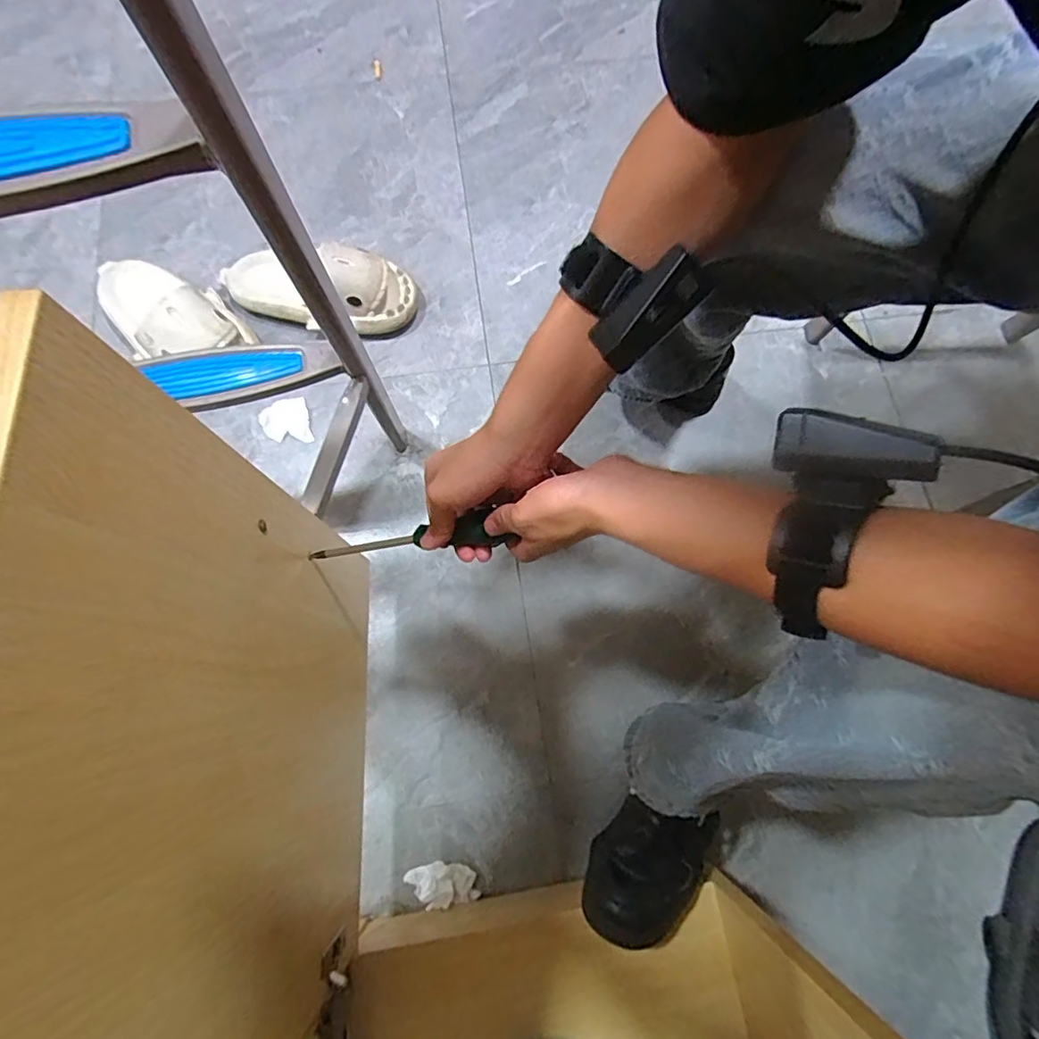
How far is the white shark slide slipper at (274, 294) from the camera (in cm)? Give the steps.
Edges: (219, 273), (419, 300)
True size across the view: about 29.9 cm
Size in pixels = sqrt((419 - 219)^2 + (300 - 273)^2) = 202 px
Focal length: about 570 px
Distance from the camera = focal length * true size / size in pixels = 570 * 29.9 / 202 = 84.4 cm
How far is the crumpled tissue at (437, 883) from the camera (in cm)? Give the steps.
Edges: (403, 883), (476, 883)
True size across the view: about 8.7 cm
Size in pixels = 476 - 403 = 73 px
Distance from the camera = focal length * true size / size in pixels = 570 * 8.7 / 73 = 67.9 cm
